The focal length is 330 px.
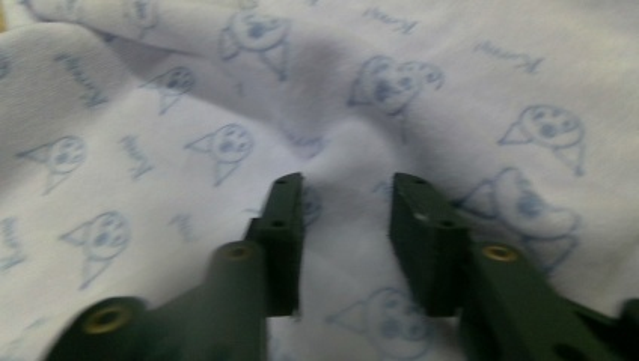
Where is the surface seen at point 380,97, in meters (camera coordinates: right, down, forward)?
(0.020, -0.027, 0.107)

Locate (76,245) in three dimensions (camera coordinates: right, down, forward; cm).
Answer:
(-8.5, 2.3, 11.4)

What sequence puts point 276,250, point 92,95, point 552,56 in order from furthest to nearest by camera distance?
point 92,95
point 552,56
point 276,250

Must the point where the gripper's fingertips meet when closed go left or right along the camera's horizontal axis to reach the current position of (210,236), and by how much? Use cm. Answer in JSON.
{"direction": "left", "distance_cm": 4.8}

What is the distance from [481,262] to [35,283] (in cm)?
13.3

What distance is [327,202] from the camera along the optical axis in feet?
0.348

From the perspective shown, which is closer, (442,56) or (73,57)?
(442,56)

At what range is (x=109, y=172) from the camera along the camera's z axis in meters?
0.132

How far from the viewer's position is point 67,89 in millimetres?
158

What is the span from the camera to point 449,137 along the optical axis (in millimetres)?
94

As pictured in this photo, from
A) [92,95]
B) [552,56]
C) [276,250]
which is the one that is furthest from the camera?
[92,95]

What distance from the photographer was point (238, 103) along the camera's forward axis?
0.142 metres

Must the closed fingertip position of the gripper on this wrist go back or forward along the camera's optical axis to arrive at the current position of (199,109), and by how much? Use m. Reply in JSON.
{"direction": "forward", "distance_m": 0.037}

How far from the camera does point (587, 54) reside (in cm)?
11.0

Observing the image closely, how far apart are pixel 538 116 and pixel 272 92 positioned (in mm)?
92

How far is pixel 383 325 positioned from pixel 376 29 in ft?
0.368

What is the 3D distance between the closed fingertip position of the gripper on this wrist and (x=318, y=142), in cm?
2.6

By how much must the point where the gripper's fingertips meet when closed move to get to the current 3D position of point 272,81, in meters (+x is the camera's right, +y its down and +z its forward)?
(-0.027, -0.045, 0.016)

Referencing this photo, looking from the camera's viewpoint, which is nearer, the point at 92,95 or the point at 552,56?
the point at 552,56

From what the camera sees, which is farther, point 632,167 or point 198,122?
point 198,122

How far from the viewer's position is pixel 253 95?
0.137m

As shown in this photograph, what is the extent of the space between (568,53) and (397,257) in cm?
9.3

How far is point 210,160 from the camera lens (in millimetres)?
130

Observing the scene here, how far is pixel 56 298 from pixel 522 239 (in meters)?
0.139

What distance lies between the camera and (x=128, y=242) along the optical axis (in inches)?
4.46

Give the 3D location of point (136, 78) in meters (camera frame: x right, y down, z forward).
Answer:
(-0.092, -0.051, 0.164)

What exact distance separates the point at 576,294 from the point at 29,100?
224 mm
